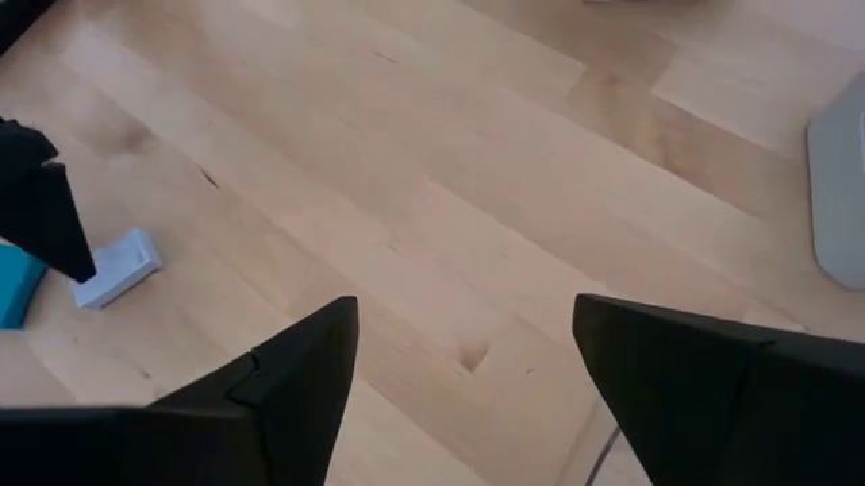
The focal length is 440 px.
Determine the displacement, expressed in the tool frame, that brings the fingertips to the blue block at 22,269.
13.0 inches to the left, 3.3 inches down, 8.4 inches forward
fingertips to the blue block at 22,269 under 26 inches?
Yes
